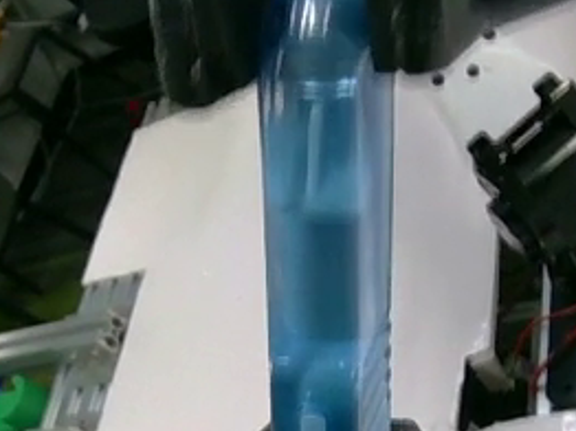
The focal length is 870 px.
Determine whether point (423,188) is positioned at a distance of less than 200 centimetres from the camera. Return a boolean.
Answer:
True
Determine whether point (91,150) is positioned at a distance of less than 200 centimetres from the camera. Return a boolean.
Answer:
False
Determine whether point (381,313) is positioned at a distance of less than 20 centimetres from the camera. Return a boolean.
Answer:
True
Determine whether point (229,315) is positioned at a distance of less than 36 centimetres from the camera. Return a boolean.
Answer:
False
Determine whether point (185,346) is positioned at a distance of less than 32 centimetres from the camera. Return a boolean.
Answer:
False
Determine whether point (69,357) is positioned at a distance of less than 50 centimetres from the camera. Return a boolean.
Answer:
False
